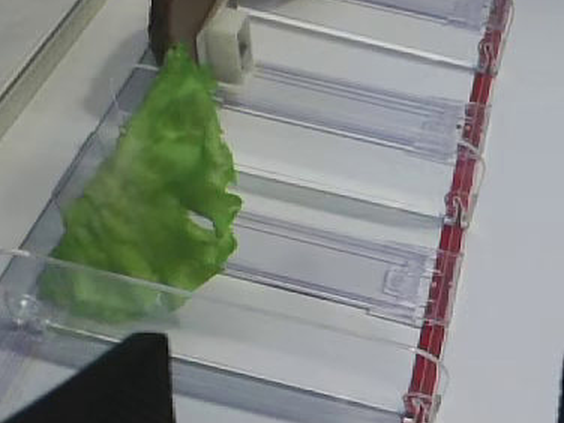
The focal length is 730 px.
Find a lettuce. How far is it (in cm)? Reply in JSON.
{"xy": [150, 219], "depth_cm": 28.4}
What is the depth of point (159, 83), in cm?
28.5
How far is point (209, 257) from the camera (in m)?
0.281
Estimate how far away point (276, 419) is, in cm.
29.4
